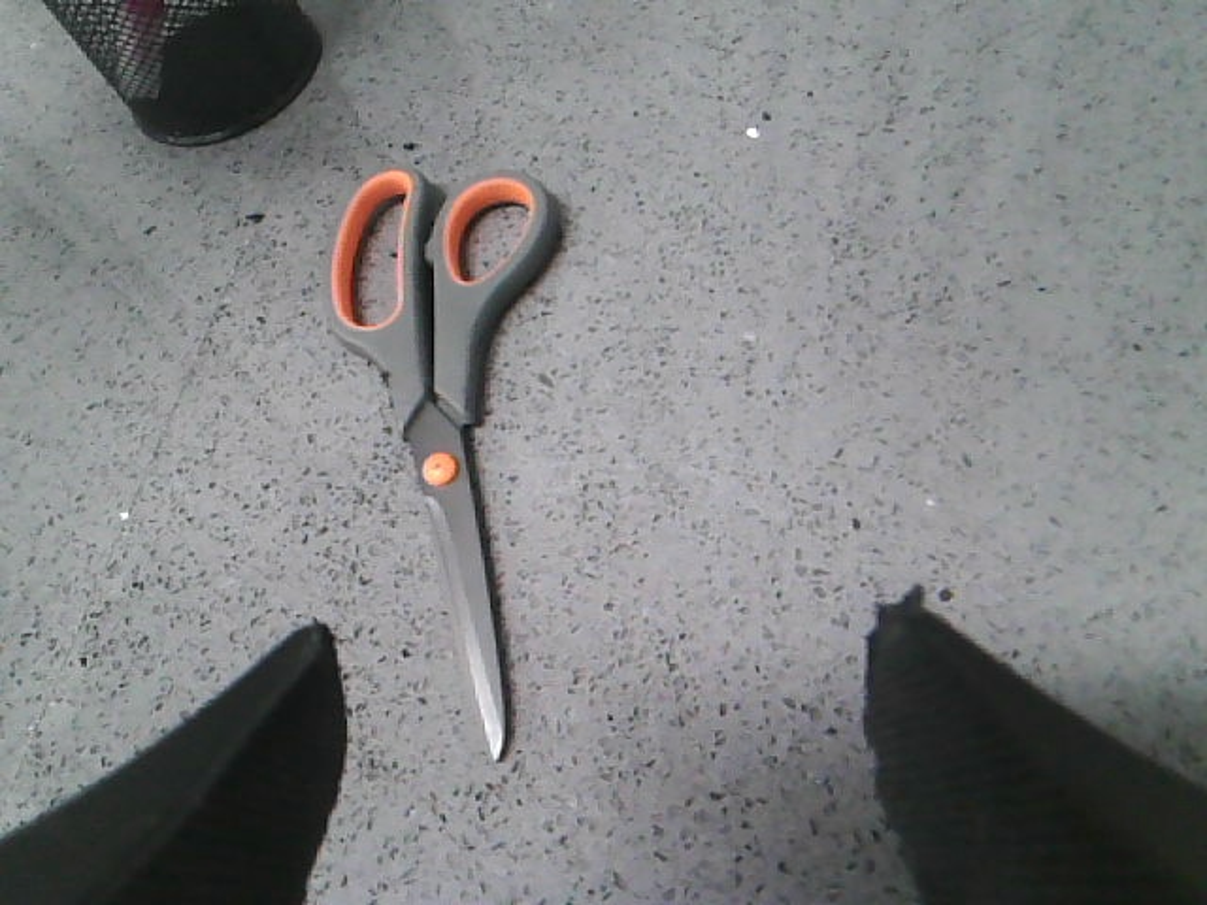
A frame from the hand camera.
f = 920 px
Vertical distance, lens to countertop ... 22.6 cm
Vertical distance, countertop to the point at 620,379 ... 0.0 cm
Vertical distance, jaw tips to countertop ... 11.1 cm
